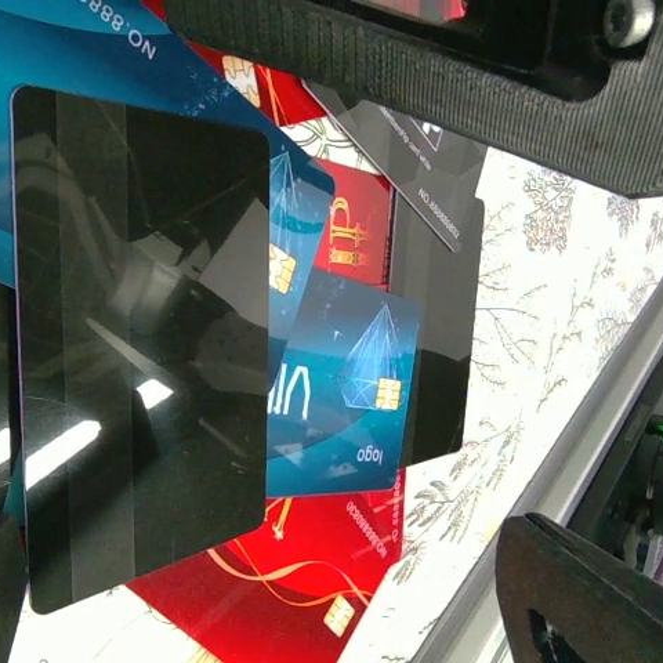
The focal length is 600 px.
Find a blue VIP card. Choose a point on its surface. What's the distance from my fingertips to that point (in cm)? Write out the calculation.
Where the fingertips would meet: at (261, 545), depth: about 9.5 cm
Blue VIP card: at (339, 399), depth: about 15.0 cm
Ahead = object depth - fingertip depth = 15.0 - 9.5 = 5.5 cm
Right of the fingertips: about 2.0 cm
Down from the fingertips: about -1.7 cm
Distance = sqrt(ahead^2 + right^2 + down^2) = sqrt(5.5^2 + 2.0^2 + (-1.7)^2) = 6.1 cm
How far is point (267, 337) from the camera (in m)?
0.131
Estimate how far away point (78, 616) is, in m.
0.110
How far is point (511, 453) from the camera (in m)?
0.237
